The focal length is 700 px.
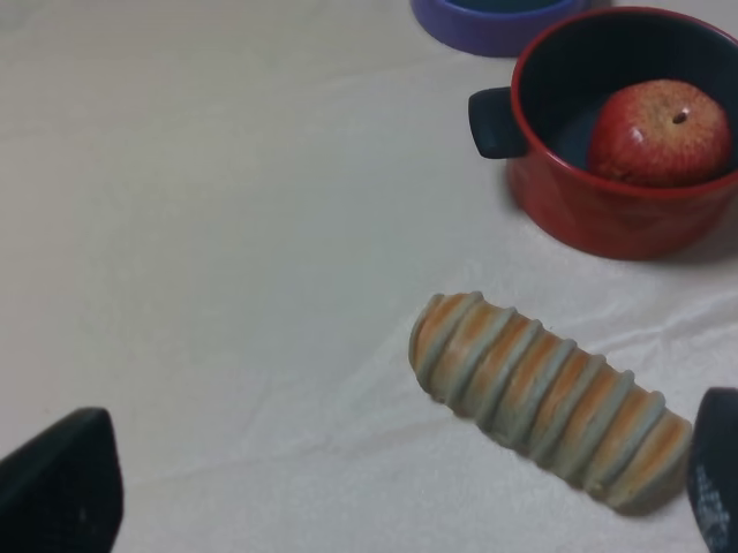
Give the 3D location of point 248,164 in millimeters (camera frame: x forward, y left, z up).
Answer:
(486, 83, 75)

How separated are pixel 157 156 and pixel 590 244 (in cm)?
29.8

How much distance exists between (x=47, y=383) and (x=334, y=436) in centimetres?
17.1

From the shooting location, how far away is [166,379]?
15.89 inches

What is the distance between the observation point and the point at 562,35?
44.0 centimetres

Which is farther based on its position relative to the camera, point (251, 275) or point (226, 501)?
point (251, 275)

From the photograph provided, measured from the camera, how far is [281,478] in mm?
369

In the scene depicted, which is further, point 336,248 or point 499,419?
point 336,248

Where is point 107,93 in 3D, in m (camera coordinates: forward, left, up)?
(0.532, 0.196, 0.135)

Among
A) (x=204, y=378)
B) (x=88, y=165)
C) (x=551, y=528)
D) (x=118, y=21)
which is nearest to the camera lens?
(x=551, y=528)

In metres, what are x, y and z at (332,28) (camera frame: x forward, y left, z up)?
(0.554, 0.028, 0.192)

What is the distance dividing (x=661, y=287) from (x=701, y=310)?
0.081 ft

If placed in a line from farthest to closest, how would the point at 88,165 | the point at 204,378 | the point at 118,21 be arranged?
the point at 118,21, the point at 88,165, the point at 204,378

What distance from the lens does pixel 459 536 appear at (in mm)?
347

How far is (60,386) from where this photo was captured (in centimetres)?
40.6

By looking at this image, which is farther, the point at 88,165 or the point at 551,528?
the point at 88,165

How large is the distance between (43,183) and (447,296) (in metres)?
0.297

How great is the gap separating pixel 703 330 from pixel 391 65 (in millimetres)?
285

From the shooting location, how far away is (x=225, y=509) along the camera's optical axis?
36.3cm

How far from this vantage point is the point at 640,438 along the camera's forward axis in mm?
327

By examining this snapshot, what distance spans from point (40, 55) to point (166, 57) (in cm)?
10.3

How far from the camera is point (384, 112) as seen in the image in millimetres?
502

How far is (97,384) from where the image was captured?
0.406m
